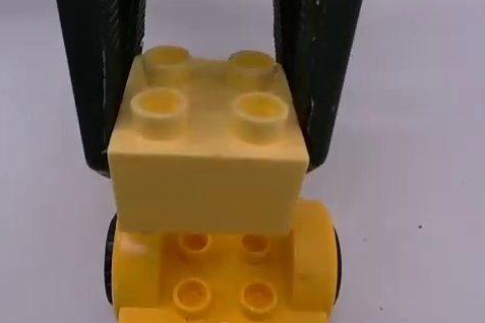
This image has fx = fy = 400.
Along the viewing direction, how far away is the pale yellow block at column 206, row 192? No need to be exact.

8 cm

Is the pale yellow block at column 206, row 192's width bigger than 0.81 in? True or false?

true

